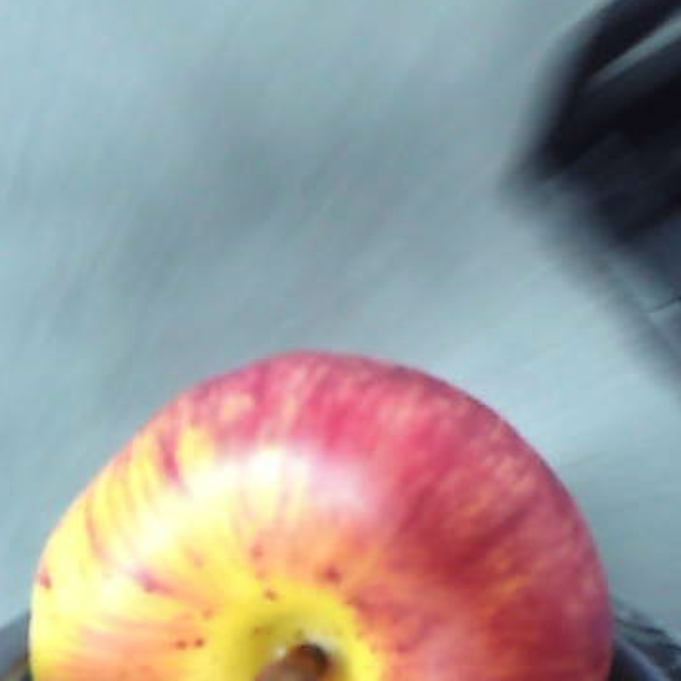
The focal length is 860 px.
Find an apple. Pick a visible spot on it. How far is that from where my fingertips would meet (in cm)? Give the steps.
Where the fingertips would meet: at (331, 600), depth ≈ 13.4 cm
Apple: at (317, 620), depth ≈ 8.8 cm
Ahead = object depth - fingertip depth = 8.8 - 13.4 = -4.6 cm
Right of the fingertips ≈ -0.1 cm
Down from the fingertips ≈ -0.7 cm
Total distance = √(ahead² + right² + down²) = √((-4.6)² + (-0.1)² + (-0.7)²) = 4.7 cm
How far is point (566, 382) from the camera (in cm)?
30.6
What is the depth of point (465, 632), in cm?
8.5
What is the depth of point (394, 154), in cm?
32.9
